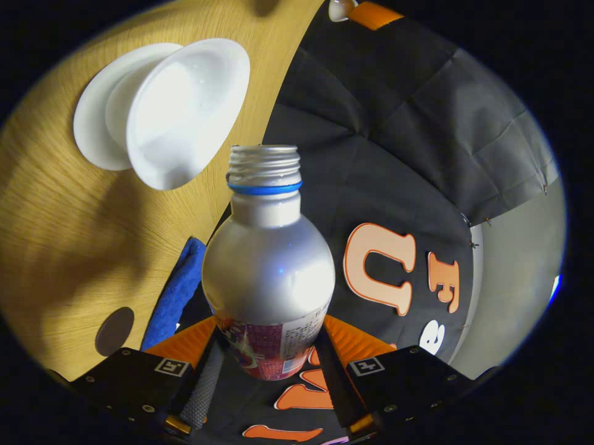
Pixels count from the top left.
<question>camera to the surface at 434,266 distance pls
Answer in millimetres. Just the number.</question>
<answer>650</answer>
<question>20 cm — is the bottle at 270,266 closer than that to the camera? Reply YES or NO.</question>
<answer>YES.</answer>
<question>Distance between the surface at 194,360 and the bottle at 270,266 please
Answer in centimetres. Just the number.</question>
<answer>7.4</answer>
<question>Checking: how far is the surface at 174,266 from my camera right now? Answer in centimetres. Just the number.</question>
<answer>29.1</answer>
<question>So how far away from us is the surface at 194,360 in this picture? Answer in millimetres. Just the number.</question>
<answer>67</answer>
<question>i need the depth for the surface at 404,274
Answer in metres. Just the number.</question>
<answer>0.577</answer>
